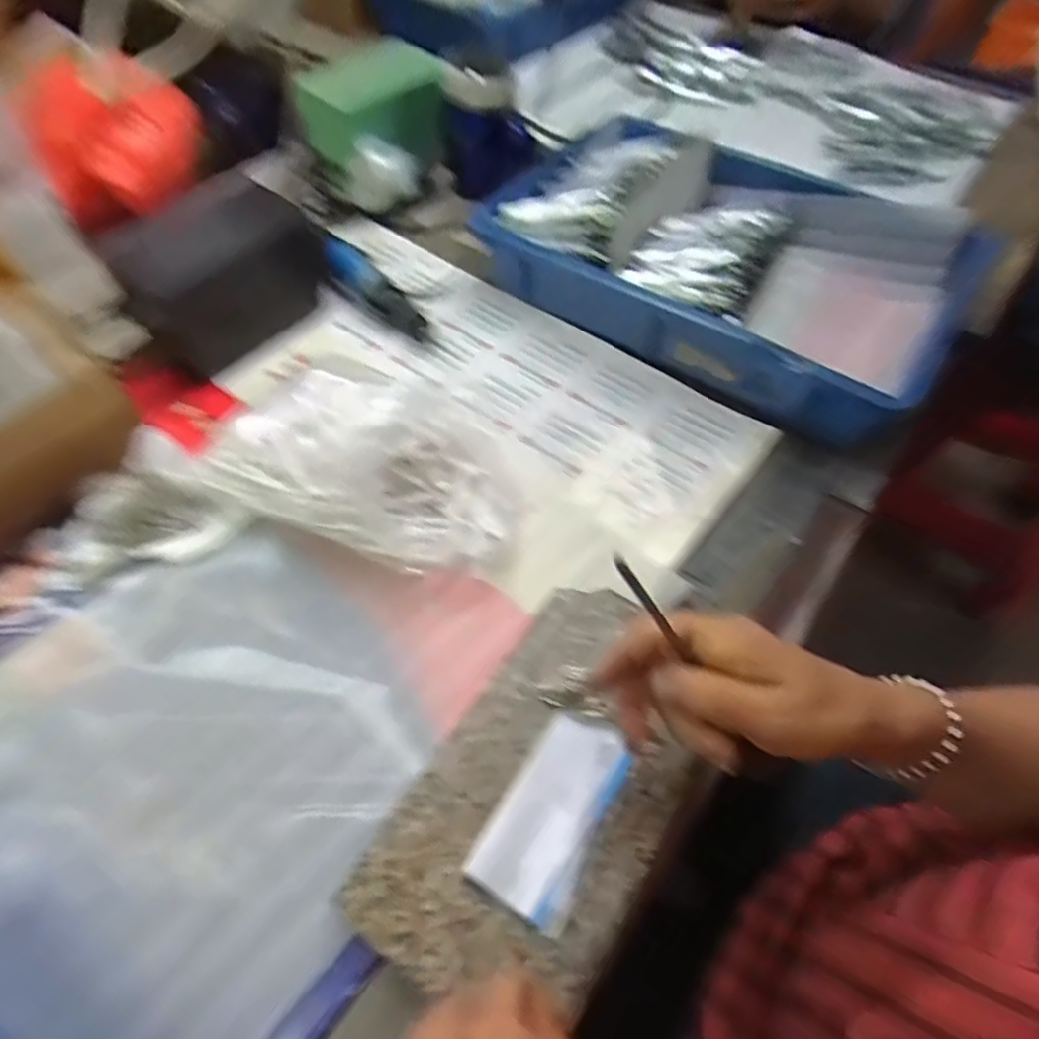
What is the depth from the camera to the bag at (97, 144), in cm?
67.6
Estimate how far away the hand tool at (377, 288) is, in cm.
61.7
